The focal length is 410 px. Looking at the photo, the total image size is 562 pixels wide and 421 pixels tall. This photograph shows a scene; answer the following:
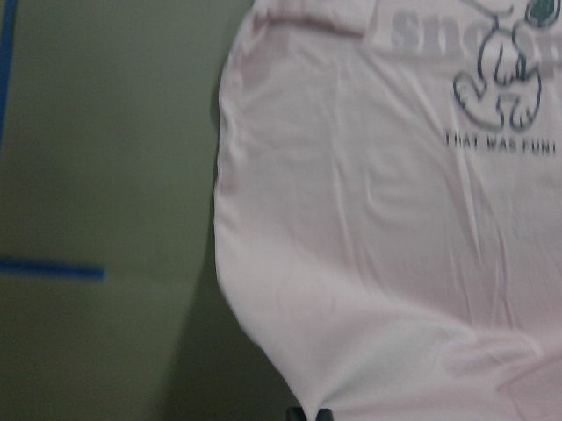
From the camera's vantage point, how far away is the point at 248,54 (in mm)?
339

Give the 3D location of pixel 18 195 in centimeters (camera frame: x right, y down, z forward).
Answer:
(-20.3, -1.4, 31.5)

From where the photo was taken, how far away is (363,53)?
0.350m

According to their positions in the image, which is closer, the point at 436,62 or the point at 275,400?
the point at 275,400

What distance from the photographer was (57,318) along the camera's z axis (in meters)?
0.317

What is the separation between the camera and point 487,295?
1.177 ft

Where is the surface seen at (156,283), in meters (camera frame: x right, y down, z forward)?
(-0.100, 0.057, 0.326)

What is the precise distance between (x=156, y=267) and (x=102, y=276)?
4.2cm

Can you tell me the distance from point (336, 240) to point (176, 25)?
0.220m

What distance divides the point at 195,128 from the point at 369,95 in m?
0.150

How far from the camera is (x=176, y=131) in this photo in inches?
13.02

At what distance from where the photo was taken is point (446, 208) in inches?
13.97

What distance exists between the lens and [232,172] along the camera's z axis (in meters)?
0.336

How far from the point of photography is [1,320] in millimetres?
312

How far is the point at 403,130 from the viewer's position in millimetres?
352

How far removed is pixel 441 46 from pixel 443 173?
11.2 cm

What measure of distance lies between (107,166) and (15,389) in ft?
0.611

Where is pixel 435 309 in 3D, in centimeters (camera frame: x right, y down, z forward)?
(13.2, 8.3, 35.1)

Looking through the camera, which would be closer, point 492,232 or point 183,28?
point 183,28

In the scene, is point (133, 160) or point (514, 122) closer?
point (133, 160)

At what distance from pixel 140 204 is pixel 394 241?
212 millimetres
